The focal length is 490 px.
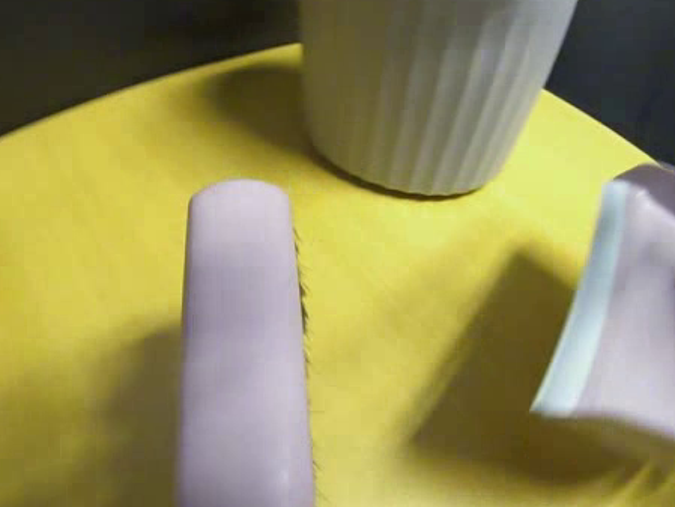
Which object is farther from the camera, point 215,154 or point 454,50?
point 215,154

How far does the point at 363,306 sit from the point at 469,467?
125mm

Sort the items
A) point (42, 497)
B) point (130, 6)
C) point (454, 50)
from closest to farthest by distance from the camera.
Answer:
point (42, 497), point (454, 50), point (130, 6)

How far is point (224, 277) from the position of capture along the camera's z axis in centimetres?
12.9

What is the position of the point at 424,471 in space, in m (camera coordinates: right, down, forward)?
(0.050, 0.125, 0.225)

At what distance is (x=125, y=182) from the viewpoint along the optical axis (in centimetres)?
35.1

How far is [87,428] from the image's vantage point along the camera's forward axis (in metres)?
0.216

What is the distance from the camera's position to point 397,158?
1.101 ft

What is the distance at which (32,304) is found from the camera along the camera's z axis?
0.867ft

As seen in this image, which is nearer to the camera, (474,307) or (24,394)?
(24,394)

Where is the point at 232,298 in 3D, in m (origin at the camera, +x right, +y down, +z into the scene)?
(-0.028, 0.014, 0.126)

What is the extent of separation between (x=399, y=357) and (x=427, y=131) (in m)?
0.168

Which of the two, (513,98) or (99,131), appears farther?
(99,131)

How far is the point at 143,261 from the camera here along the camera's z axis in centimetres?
29.9

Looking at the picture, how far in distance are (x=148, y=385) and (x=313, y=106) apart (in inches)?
9.90

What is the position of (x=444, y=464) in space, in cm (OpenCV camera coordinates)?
(6.1, 12.2, 22.9)

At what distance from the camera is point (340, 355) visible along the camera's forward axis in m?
0.267

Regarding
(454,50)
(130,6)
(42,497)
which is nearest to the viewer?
(42,497)

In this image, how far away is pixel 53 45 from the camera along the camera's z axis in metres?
0.327

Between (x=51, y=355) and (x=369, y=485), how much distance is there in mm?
201

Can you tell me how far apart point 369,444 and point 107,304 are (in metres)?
0.184

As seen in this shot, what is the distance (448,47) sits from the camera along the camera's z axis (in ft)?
0.840

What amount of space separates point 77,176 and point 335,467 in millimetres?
320
